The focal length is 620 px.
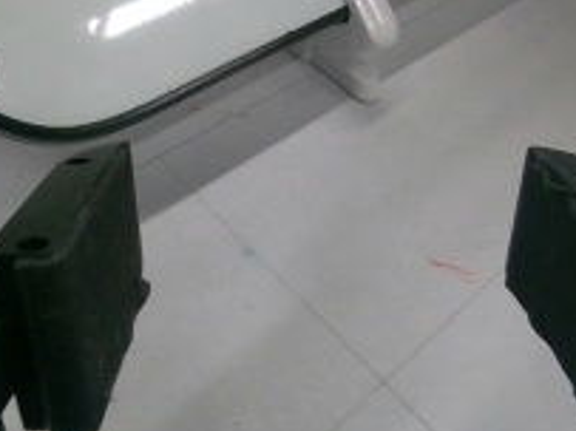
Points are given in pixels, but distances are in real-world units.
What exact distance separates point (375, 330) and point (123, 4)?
0.104 m

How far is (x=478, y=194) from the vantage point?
0.637ft

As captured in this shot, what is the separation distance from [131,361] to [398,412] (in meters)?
0.066

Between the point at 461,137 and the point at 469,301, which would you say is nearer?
the point at 469,301

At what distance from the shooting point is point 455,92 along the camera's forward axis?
0.223 m

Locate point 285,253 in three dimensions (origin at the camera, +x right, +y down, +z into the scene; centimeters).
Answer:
(-0.1, 1.1, 17.1)

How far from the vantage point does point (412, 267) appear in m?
0.174

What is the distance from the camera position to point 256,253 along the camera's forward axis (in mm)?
170

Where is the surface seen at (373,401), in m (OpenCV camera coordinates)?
(0.021, 0.045, 0.148)

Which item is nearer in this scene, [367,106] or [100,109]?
[100,109]

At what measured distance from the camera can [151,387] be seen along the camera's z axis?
0.470 ft

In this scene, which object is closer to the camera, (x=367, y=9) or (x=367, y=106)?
(x=367, y=9)

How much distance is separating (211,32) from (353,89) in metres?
0.063

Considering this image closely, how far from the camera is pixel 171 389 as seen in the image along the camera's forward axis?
0.143m

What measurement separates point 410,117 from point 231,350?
0.106 meters

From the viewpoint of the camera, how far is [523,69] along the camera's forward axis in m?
0.236

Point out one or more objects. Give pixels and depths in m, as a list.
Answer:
- small white clip (370, 15): 0.188 m

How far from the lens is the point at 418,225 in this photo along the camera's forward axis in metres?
0.184
